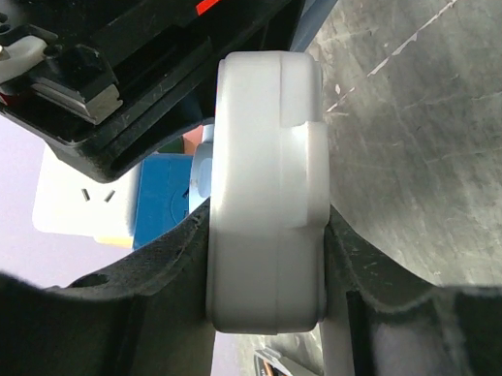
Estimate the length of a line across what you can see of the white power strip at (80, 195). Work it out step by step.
Real size ≈ 5.7 cm
Opposite edges: (37, 188), (136, 205)
Size in pixels = √((136 − 37)² + (205 − 188)²) = 100 px
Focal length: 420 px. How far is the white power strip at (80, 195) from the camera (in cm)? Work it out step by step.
Distance = focal length × real size / size in pixels = 420 × 5.7 / 100 = 23.9 cm
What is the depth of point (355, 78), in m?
0.281
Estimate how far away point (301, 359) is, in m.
0.411
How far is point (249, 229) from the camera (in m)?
0.107
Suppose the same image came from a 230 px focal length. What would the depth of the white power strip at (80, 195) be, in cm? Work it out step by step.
Distance = focal length × real size / size in pixels = 230 × 5.7 / 100 = 13.1 cm
